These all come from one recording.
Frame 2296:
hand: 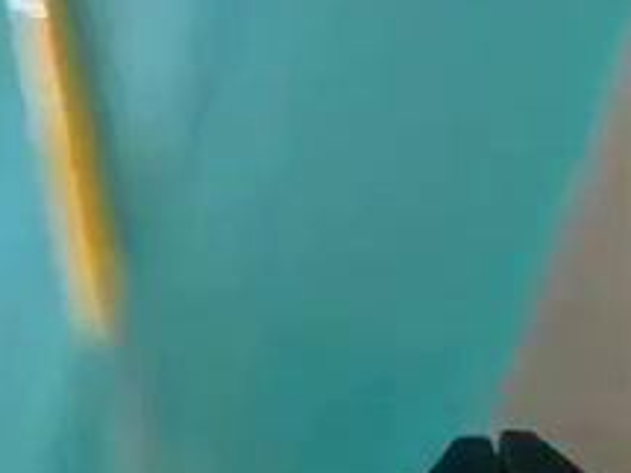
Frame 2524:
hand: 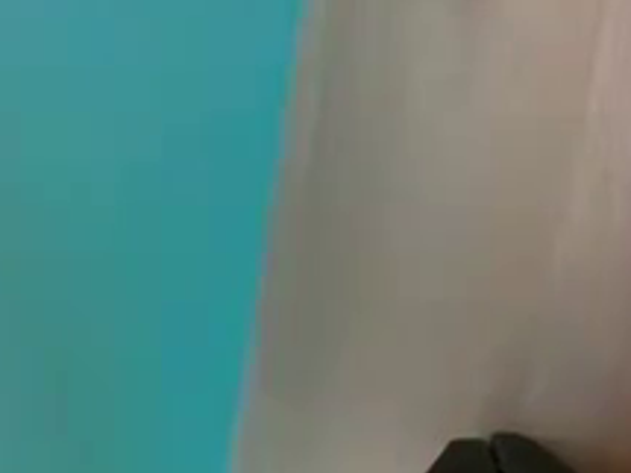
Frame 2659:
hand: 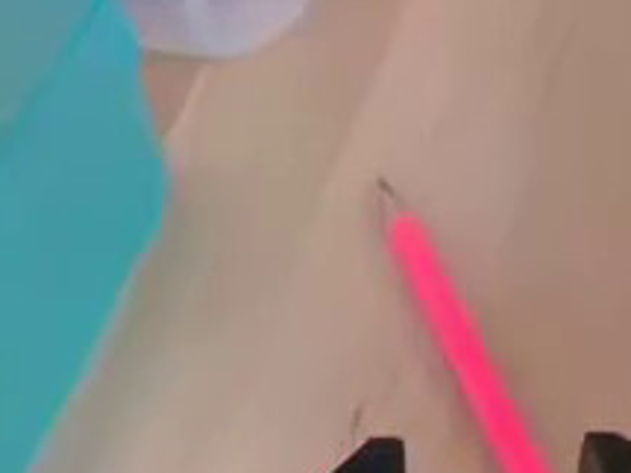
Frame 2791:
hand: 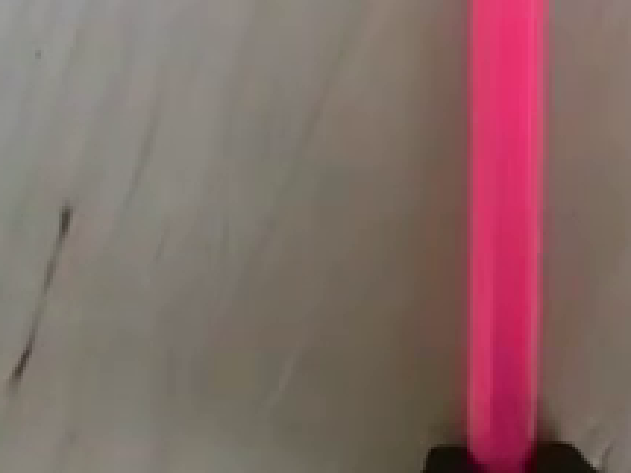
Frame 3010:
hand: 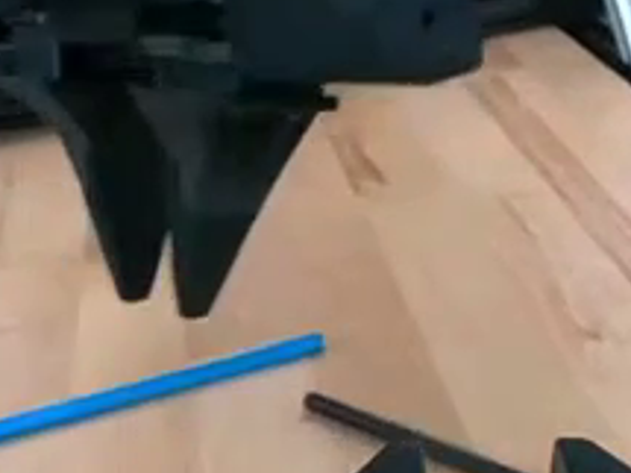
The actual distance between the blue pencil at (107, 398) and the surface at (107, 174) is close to 4.1 inches.
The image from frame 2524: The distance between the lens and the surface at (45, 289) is 5.3 inches.
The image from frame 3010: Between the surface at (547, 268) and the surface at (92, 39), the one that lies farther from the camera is the surface at (547, 268).
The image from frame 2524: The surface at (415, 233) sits 3.9 inches from the camera.
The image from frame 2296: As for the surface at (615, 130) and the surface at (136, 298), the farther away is the surface at (136, 298).
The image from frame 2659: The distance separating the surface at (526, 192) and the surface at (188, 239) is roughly 3.2 inches.
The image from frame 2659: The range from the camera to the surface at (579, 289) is 8.1 inches.
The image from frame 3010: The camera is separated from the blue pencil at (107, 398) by 14.6 inches.
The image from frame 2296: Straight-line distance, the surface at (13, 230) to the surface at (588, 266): 5.1 inches.
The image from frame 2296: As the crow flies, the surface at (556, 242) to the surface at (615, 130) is 0.6 inches.
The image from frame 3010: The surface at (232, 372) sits 14.8 inches from the camera.
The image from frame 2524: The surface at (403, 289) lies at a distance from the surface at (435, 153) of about 0.6 inches.
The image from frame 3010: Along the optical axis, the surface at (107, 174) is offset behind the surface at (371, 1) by 3.1 inches.
